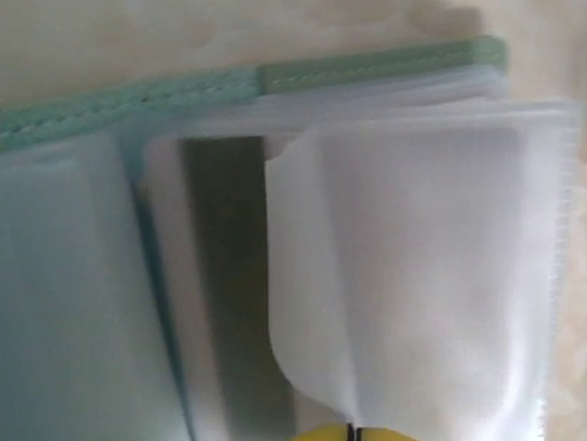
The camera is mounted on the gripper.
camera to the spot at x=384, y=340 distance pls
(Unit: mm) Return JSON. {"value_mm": 116}
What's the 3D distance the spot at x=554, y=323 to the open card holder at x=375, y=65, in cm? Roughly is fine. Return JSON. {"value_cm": 12}
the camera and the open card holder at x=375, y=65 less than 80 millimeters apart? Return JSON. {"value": false}
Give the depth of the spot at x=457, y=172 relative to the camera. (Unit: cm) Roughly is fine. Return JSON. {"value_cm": 11}
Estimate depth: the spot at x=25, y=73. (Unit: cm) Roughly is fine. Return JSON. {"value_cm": 8}
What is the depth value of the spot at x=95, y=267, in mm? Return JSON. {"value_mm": 89}
